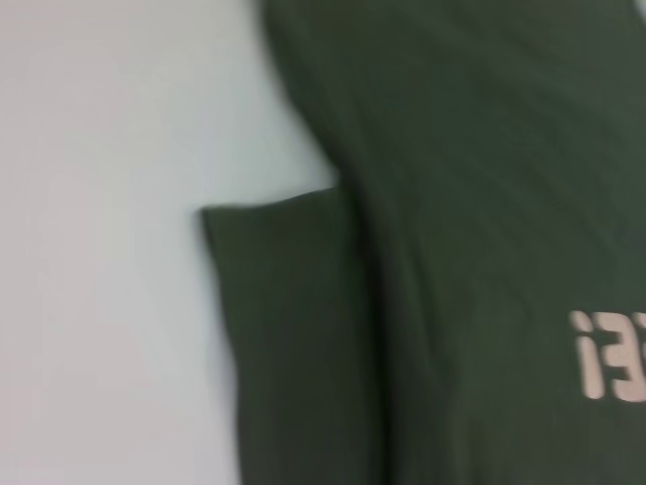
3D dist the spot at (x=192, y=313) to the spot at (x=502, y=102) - 316 mm
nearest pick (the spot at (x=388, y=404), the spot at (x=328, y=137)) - The spot at (x=388, y=404)
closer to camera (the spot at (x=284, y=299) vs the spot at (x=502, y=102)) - The spot at (x=284, y=299)
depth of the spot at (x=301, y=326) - 284 mm
